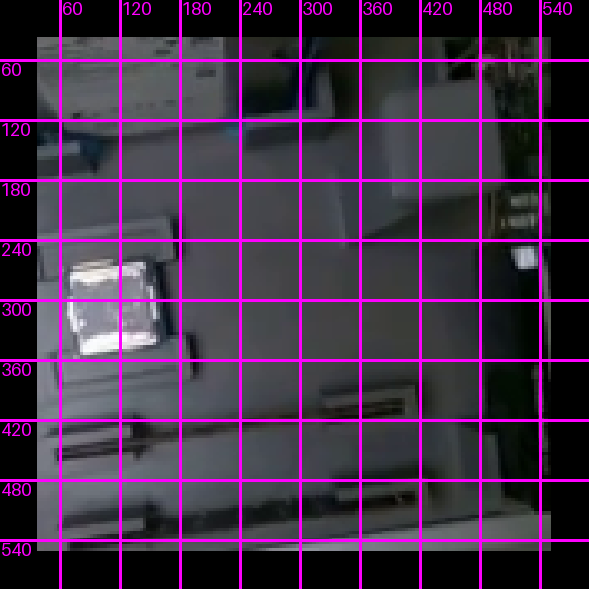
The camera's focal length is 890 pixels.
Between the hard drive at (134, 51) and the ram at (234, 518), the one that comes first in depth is the hard drive.
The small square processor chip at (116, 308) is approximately 3.7cm in width.
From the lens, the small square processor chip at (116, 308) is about 34.6cm away.
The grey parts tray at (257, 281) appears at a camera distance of 35.7cm.
